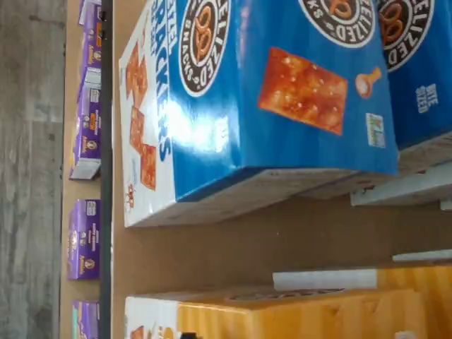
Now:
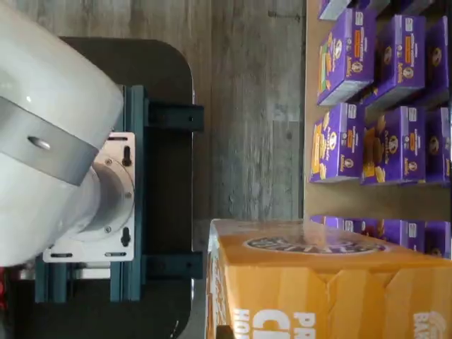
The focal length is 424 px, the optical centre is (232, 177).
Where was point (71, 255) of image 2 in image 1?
out of view
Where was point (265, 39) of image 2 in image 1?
[25, 40]
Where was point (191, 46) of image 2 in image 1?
out of view
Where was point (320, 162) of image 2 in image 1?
[72, 152]
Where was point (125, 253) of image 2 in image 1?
out of view
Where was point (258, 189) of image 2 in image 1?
[14, 192]
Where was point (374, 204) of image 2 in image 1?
hidden
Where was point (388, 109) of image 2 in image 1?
hidden
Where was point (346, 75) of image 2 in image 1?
[88, 61]
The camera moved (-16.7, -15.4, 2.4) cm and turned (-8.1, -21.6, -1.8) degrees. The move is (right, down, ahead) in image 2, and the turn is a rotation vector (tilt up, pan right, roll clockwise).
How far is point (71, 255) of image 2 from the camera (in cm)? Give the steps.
Same point in image 1: out of view, so can't triangulate
Depth by eye ≈ 61.7 cm
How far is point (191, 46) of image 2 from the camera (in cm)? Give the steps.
Same point in image 1: out of view, so can't triangulate
Depth by eye ≈ 107.8 cm
